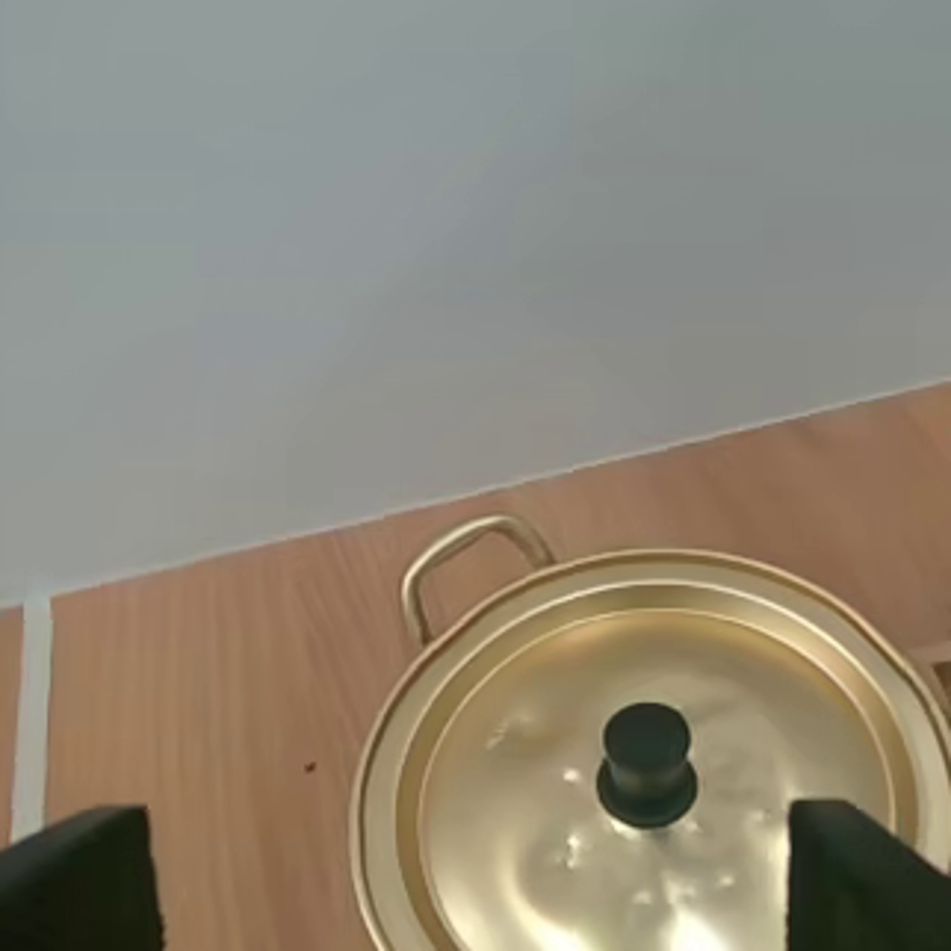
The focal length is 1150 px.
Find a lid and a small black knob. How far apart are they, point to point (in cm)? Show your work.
Lid: pixel (589, 763), depth: about 31.8 cm
Small black knob: pixel (648, 781), depth: about 29.7 cm
Gap in the image plane: about 1.5 cm
Depth gap = 31.8 - 29.7 = 2.1 cm
Distance = sqrt(gap in the image plane^2 + depth gap^2) = sqrt(1.5^2 + 2.1^2) = 2.6 cm
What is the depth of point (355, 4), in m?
0.342
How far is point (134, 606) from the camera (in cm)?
45.8
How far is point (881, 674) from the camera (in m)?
0.337
